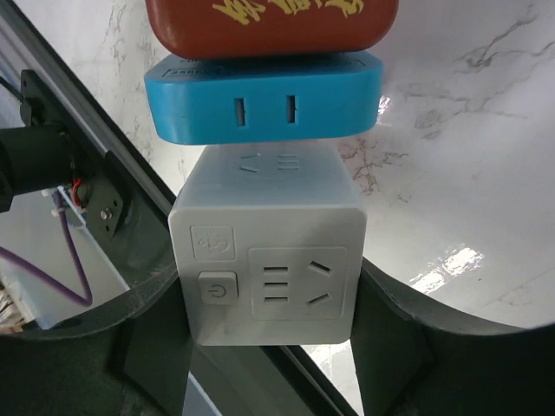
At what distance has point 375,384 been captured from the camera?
0.317ft

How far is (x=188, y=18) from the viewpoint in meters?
0.07

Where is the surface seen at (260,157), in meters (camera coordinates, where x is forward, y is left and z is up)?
(0.126, 0.006, 0.019)

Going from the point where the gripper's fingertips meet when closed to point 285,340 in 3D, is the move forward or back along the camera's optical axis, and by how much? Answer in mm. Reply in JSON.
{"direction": "back", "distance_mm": 32}

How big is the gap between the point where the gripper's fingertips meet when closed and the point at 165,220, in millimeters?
182

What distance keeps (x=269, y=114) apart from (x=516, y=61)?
4.33 inches

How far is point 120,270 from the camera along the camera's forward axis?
36.8 centimetres

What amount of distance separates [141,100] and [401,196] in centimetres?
21.4

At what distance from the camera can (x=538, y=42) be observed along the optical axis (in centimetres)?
12.4

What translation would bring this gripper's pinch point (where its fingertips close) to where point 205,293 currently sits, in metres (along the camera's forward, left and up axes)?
(-0.040, 0.021, -0.007)

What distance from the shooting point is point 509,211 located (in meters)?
0.14

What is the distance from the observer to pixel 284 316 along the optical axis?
0.369ft

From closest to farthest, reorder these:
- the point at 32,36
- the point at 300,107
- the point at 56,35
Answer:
the point at 300,107 → the point at 56,35 → the point at 32,36

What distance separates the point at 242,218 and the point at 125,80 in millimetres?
237

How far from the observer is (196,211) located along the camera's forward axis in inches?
3.86

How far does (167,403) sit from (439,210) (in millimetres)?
138

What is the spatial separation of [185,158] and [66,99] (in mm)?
177

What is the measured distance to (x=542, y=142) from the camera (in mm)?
131

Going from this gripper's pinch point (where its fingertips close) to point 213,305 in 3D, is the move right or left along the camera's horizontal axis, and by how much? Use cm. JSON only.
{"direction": "left", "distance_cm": 1.8}

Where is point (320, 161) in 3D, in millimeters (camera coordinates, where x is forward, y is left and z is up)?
(121, -16, 17)

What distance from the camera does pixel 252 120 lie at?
0.08 metres

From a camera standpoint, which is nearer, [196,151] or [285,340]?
[285,340]

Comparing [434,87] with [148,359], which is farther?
[434,87]

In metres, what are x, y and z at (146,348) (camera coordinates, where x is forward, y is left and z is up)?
(0.084, 0.032, -0.035)

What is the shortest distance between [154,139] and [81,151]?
0.348 feet

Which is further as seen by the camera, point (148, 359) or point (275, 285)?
point (275, 285)

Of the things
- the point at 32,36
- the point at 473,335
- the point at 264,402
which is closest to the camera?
the point at 473,335
